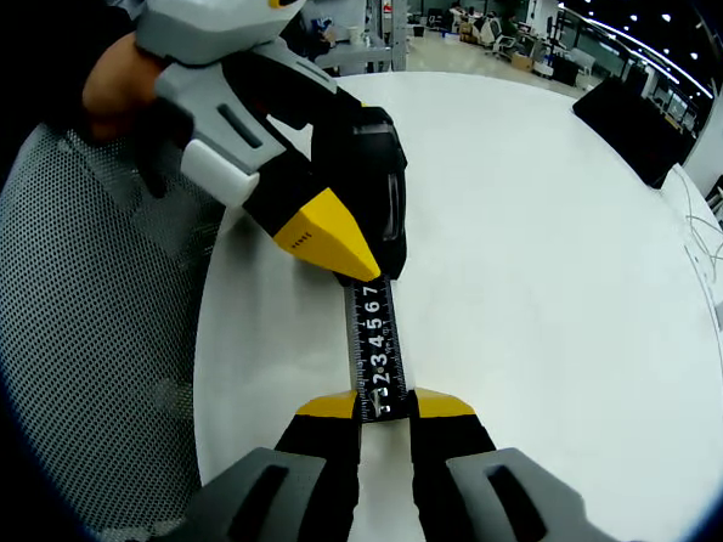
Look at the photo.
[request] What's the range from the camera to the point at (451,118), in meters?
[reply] 0.259 m
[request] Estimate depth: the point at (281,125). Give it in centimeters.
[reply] 28.1 cm
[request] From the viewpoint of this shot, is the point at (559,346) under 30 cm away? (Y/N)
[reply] Y
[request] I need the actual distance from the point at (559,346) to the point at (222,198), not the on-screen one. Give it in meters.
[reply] 0.195 m
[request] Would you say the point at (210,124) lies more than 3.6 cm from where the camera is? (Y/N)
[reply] Y
